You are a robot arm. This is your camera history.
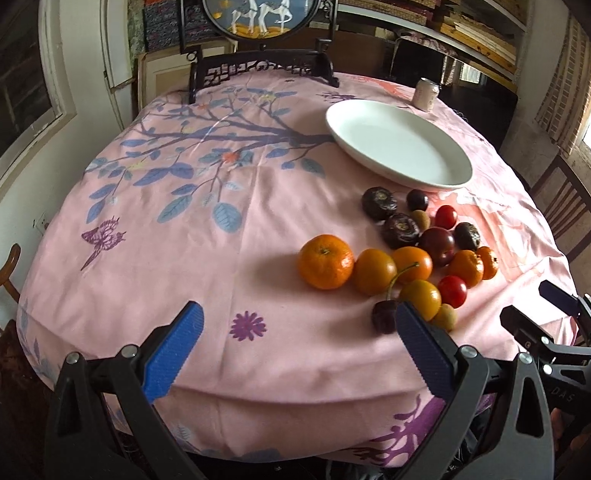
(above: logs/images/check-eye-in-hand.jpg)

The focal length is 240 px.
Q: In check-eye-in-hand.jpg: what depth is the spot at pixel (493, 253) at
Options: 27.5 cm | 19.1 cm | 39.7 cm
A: 19.1 cm
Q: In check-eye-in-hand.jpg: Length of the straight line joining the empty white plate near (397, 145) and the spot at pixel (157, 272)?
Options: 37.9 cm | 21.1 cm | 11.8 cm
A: 37.9 cm
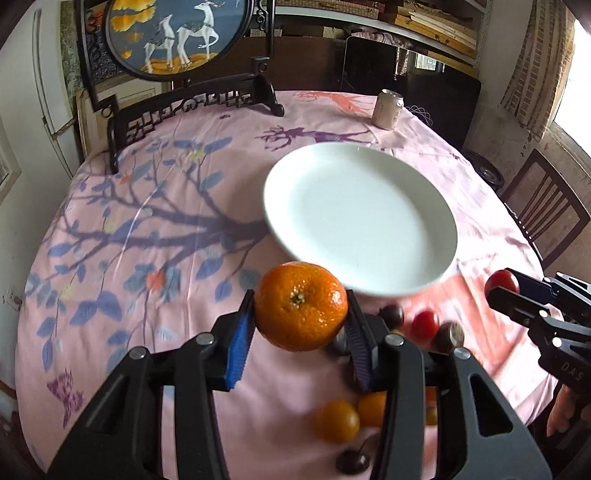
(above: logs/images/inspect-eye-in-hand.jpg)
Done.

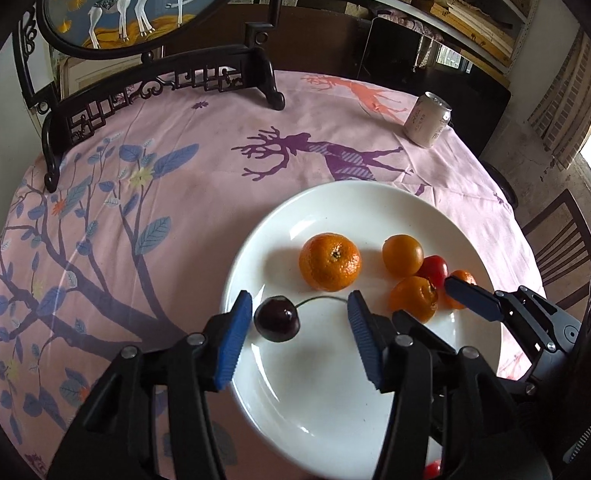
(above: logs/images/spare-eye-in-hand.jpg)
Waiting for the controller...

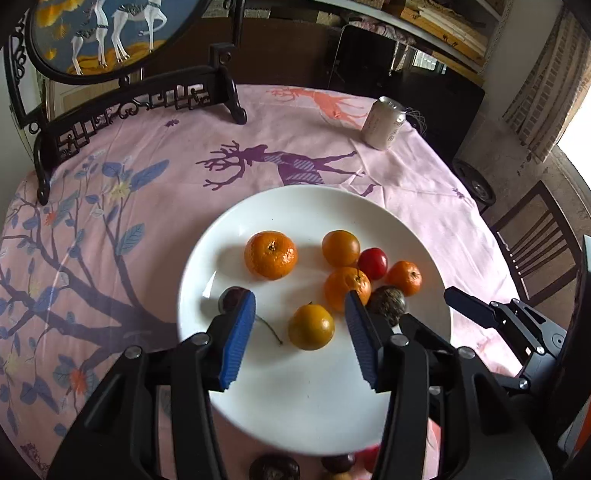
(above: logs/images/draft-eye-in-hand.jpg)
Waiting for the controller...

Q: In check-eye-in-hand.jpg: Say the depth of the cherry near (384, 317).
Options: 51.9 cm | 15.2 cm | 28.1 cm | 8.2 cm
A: 15.2 cm
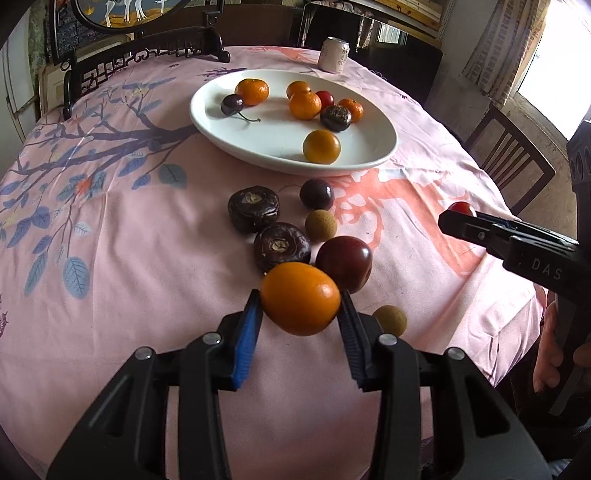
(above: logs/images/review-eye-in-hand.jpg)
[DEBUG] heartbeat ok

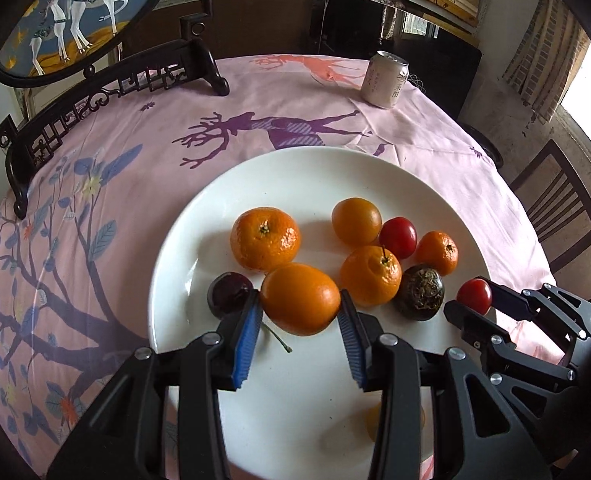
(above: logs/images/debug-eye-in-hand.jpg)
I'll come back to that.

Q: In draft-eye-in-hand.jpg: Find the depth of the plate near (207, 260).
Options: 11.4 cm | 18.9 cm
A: 18.9 cm
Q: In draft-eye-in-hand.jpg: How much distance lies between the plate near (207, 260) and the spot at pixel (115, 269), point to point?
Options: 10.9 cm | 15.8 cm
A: 10.9 cm
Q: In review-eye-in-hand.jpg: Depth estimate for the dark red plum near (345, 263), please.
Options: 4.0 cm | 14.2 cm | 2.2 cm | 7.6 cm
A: 14.2 cm
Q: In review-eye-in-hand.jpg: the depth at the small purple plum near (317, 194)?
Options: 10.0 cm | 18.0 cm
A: 18.0 cm
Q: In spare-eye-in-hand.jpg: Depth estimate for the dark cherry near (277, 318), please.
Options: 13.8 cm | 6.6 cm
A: 13.8 cm
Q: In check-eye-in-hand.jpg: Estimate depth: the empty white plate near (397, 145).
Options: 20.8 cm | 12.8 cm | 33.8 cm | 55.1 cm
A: 33.8 cm
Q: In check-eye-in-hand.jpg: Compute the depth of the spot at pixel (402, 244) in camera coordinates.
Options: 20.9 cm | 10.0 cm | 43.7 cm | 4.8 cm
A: 20.9 cm
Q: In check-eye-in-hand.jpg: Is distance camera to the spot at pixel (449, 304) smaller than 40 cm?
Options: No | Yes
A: Yes
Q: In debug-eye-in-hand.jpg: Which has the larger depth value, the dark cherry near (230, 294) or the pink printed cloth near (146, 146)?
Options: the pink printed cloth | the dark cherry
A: the pink printed cloth
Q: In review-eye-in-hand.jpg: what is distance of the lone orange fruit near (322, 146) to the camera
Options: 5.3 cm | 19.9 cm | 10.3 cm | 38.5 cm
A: 19.9 cm
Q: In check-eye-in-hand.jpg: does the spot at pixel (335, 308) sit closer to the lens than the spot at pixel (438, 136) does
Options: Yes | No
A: Yes
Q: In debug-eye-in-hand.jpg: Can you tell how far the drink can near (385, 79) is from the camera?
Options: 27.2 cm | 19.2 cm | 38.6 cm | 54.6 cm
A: 27.2 cm
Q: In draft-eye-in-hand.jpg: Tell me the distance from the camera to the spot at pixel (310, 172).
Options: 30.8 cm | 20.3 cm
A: 30.8 cm
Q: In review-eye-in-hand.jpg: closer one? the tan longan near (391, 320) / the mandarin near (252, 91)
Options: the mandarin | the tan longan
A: the tan longan
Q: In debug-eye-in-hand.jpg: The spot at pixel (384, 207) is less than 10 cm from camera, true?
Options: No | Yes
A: No
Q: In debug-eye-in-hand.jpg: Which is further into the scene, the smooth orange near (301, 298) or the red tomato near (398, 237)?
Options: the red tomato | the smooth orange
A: the red tomato
